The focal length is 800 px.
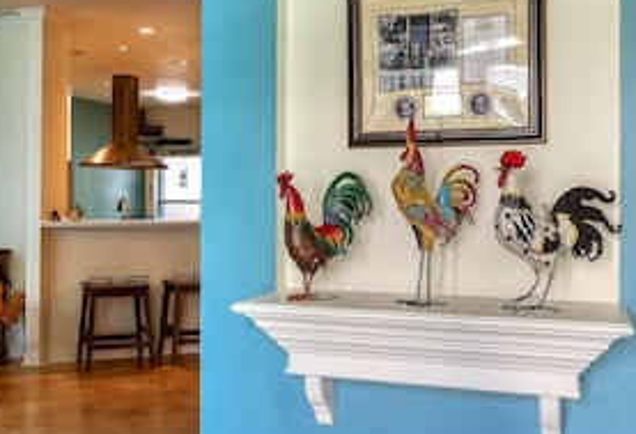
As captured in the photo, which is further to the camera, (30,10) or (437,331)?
(30,10)

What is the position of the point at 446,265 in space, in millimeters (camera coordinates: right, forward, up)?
(478, 3028, -181)

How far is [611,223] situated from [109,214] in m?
10.9

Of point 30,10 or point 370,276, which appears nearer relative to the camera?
point 370,276

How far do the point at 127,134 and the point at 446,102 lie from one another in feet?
19.0

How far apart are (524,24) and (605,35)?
10.8 inches

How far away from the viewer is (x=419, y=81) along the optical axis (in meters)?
3.05

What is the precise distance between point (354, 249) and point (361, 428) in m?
0.69

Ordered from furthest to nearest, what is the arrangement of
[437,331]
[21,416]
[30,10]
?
[30,10] > [21,416] > [437,331]

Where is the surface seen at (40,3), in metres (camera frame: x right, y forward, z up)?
(-2.15, 6.04, 1.65)

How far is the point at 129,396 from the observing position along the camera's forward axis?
5306mm

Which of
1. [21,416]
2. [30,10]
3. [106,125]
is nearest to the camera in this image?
[21,416]

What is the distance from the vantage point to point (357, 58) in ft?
10.2

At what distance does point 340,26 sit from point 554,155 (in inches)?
37.8

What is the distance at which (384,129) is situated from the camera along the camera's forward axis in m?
3.08

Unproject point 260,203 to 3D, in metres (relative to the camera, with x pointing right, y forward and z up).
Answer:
(-0.23, 3.17, 0.06)

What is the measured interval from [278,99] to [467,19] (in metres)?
0.77

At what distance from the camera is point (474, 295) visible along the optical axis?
9.82 ft

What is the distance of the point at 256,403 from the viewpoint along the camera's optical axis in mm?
3180

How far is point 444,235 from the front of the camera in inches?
113

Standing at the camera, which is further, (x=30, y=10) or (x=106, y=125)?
(x=106, y=125)

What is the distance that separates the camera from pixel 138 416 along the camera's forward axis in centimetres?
481

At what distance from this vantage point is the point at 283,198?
3.09 m
